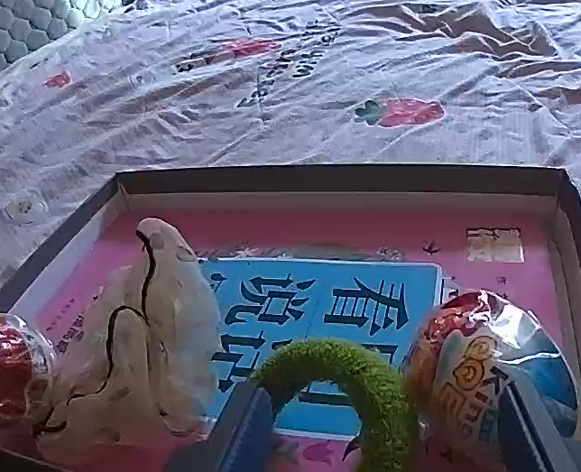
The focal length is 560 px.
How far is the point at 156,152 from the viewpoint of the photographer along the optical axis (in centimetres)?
46.4

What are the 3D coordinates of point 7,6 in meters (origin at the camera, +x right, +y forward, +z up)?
(-0.560, 0.902, 0.432)

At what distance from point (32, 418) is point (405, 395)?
15.3 cm

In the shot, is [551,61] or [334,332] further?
[551,61]

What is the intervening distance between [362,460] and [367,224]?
0.600 ft

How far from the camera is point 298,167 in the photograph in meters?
0.35

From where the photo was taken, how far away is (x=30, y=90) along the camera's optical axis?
65.9 cm

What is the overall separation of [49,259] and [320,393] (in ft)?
0.64

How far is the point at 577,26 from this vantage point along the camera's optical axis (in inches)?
23.41

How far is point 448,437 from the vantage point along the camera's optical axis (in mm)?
166

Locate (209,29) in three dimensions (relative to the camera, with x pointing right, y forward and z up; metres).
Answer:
(-0.121, 0.739, 0.288)

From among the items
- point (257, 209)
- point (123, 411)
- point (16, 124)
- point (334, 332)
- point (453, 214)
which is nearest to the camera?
point (123, 411)

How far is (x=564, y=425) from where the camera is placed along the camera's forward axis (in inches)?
5.60

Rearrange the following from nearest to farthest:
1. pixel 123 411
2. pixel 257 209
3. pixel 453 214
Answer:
1. pixel 123 411
2. pixel 453 214
3. pixel 257 209

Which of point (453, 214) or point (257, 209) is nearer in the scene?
point (453, 214)

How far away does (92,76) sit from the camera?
0.65 m

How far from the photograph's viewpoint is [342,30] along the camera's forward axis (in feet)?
2.13

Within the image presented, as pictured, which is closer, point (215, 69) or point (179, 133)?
point (179, 133)

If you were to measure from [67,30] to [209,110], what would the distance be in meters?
0.75

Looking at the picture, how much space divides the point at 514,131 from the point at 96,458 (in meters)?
0.37

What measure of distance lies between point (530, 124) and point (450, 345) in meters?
0.31

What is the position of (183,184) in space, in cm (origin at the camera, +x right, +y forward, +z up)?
(-7.4, 37.4, 3.5)

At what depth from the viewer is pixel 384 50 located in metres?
0.59
